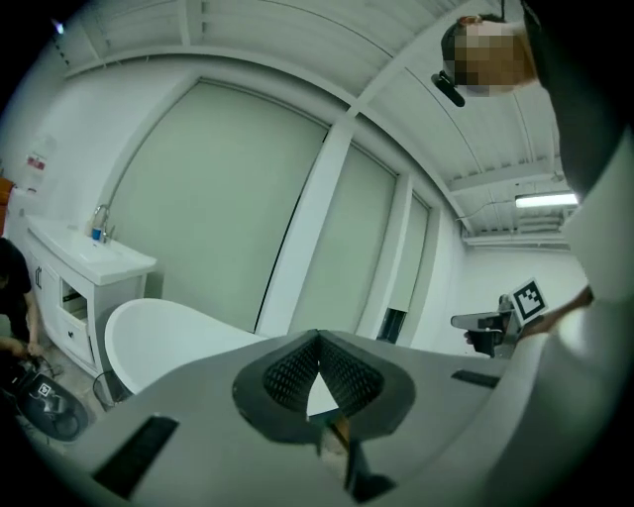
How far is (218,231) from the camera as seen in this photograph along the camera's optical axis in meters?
0.983

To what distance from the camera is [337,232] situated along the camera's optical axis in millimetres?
1379

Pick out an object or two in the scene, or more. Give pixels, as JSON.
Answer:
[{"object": "bathtub", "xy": [159, 337]}]

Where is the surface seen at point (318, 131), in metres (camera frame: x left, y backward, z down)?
(-0.026, -1.273, -1.265)

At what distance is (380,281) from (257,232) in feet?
4.266

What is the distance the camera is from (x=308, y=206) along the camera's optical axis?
44.76 inches

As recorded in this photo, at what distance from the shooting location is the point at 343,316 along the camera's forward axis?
1447 millimetres

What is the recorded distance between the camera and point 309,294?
4.234 ft

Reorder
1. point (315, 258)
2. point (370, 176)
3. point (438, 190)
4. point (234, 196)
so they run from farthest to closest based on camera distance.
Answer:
1. point (438, 190)
2. point (370, 176)
3. point (315, 258)
4. point (234, 196)

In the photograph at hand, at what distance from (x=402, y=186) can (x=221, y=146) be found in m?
1.966

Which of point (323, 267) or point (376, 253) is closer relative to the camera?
point (323, 267)

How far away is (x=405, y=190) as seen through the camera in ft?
5.137

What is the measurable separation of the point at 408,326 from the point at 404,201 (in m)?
1.754

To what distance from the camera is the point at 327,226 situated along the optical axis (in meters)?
1.338

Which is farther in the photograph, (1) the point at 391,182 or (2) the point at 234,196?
(1) the point at 391,182

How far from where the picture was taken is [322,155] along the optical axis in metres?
1.181

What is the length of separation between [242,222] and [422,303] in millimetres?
2430

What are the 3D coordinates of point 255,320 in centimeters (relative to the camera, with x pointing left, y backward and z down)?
(48.6, -109.2, 52.5)
